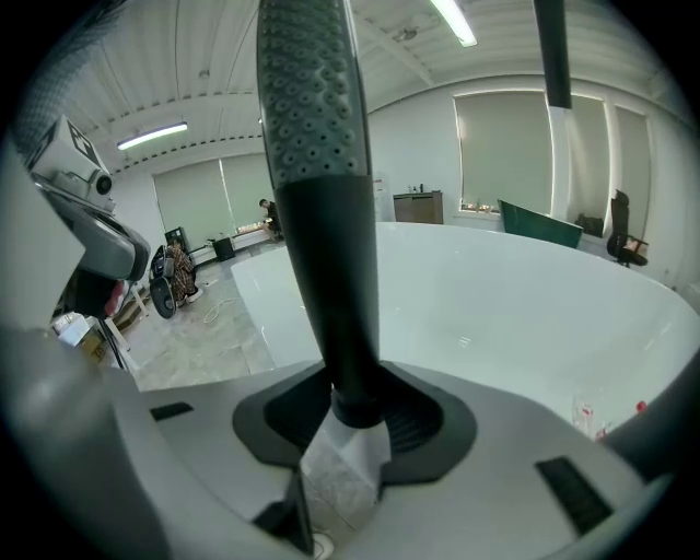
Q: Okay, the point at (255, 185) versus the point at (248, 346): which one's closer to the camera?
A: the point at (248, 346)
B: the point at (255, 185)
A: A
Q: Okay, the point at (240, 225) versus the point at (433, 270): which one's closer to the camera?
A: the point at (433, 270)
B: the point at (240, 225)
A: A
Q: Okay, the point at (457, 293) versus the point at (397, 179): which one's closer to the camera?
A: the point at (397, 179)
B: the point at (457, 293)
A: B
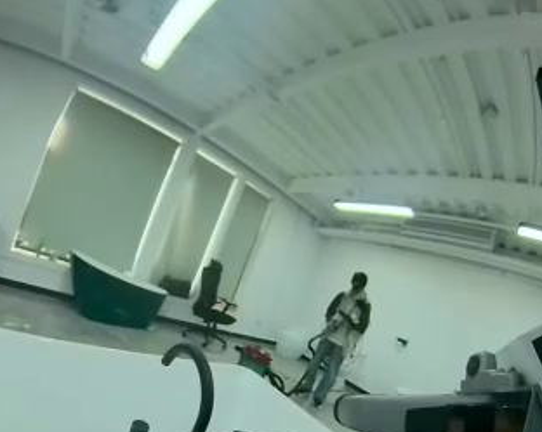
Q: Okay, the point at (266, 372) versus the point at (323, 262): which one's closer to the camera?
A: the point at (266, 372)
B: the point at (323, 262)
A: A
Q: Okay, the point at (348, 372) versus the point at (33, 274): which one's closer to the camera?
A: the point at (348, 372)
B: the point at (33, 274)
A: B
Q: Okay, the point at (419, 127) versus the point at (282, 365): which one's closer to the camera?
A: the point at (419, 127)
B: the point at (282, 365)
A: A
